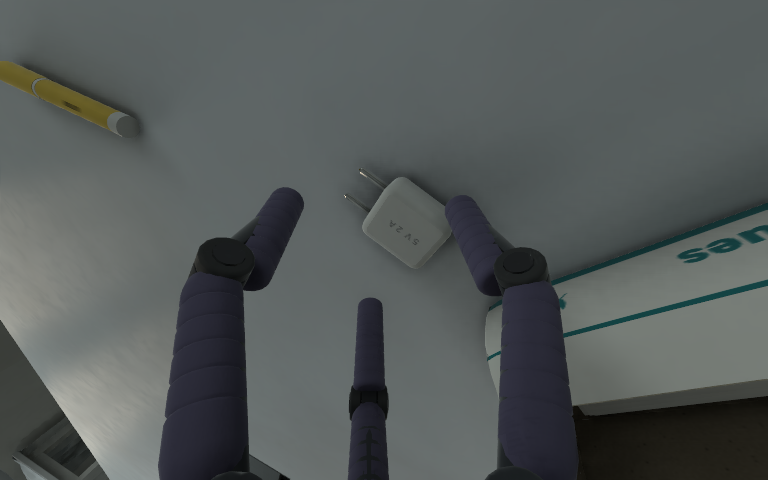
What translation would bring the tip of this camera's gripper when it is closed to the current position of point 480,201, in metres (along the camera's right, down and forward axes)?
(0.059, -0.028, 0.029)

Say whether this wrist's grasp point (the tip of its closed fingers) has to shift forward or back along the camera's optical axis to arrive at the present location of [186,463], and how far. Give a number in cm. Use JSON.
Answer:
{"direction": "back", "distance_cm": 8.4}

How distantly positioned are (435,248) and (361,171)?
5.9cm

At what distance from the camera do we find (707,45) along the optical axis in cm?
10.6

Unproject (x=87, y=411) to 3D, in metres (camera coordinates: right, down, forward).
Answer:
(-0.742, 0.429, 0.715)

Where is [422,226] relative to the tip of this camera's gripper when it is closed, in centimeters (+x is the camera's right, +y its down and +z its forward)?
(2.5, -1.4, 2.1)

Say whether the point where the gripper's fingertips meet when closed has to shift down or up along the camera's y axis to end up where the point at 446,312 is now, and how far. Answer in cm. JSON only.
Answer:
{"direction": "down", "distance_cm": 4.5}

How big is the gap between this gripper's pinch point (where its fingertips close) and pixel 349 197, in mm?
53

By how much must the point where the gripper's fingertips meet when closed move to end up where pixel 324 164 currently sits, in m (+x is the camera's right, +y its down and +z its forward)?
(-0.033, -0.054, 0.051)

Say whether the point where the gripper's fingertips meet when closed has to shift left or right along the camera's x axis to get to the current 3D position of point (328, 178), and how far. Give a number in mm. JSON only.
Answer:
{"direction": "left", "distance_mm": 31}

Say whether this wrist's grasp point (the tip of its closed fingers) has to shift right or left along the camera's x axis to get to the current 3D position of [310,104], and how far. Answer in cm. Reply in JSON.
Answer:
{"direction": "left", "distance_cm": 3.8}

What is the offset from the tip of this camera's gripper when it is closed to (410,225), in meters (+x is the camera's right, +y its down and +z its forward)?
(0.019, -0.014, 0.023)

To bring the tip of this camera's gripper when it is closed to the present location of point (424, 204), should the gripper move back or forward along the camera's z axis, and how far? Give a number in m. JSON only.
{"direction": "forward", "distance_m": 0.021}

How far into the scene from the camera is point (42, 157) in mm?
279

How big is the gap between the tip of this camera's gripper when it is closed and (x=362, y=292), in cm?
9.7

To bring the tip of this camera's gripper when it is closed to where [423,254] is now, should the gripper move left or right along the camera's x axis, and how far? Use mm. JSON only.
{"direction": "right", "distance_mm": 27}

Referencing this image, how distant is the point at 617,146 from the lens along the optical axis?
0.128 m

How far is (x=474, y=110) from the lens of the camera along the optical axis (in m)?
0.140

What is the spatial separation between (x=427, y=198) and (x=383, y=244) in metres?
0.036
